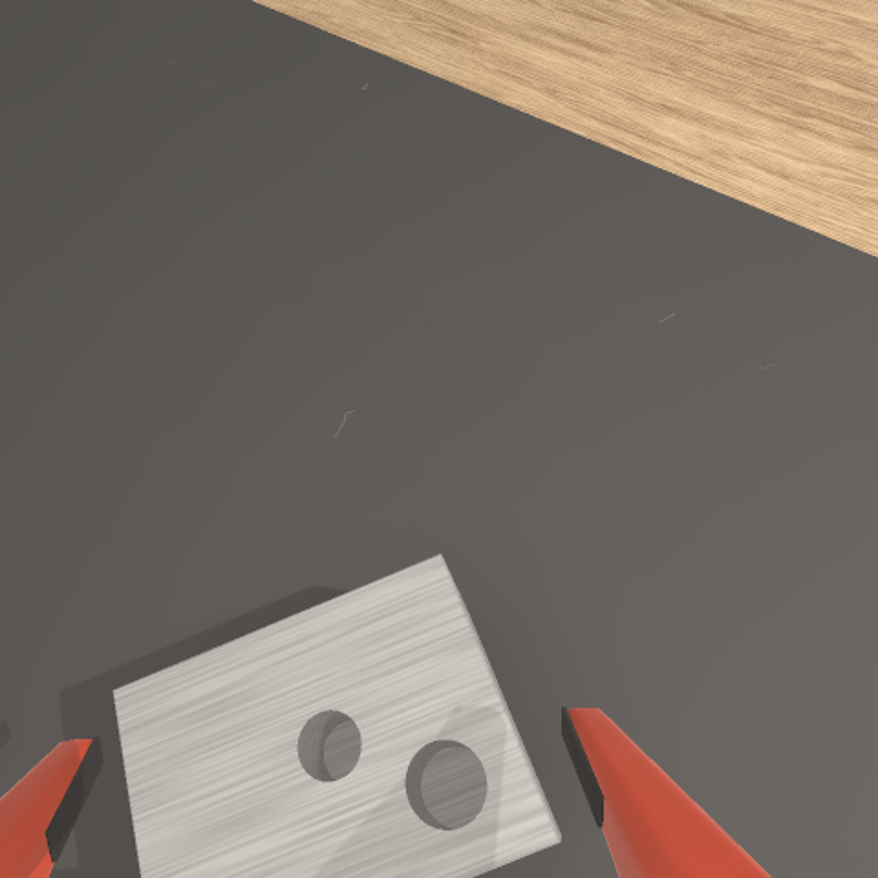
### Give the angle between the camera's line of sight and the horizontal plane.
62 deg

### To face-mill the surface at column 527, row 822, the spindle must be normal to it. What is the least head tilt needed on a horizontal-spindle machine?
90 deg

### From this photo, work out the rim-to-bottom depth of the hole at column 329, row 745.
2 cm

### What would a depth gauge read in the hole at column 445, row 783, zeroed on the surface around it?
2 cm

